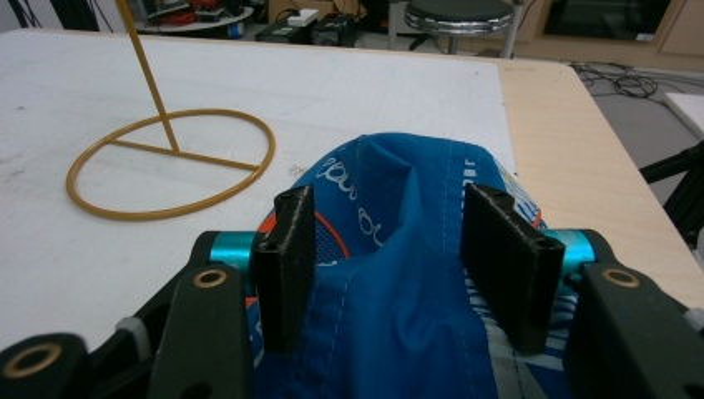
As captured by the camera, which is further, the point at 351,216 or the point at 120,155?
the point at 120,155

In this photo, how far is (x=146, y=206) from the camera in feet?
0.82

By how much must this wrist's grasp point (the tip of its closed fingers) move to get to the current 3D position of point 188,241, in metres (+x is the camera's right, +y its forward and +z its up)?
(-0.111, 0.112, -0.020)

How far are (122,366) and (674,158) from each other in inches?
51.60

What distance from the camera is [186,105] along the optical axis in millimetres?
378

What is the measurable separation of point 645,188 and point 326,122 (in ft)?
0.90

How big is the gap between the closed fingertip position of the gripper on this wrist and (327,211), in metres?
0.06

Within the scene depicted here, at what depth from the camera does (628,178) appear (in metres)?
0.30

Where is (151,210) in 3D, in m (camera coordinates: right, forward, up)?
(-0.137, 0.247, -0.008)

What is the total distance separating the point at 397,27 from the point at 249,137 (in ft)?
5.81

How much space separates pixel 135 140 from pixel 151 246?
0.15m

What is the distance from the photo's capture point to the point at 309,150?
0.31m

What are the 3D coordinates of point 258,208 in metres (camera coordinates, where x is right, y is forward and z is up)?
(-0.064, 0.248, -0.007)

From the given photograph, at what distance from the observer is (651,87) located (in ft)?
6.61

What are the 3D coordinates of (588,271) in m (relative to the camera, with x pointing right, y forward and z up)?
(0.044, 0.067, -0.014)

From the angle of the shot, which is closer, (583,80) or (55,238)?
(55,238)

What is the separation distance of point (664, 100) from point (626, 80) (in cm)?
30.3

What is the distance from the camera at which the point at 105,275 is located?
0.20 metres

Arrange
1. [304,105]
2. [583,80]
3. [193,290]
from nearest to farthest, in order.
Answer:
[193,290] < [304,105] < [583,80]

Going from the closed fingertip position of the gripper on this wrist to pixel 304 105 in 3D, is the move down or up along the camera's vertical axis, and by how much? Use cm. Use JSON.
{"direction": "up", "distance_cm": 10.3}

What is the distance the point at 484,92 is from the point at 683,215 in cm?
95.1

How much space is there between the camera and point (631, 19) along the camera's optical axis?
2.13 metres

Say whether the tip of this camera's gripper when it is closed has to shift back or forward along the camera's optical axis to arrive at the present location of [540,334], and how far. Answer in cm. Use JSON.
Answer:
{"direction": "back", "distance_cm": 3.6}

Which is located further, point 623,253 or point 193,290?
point 623,253

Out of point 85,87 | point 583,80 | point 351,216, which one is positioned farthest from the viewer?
point 583,80

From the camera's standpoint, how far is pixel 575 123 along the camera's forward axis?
0.37 metres

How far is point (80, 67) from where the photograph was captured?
1.545 ft
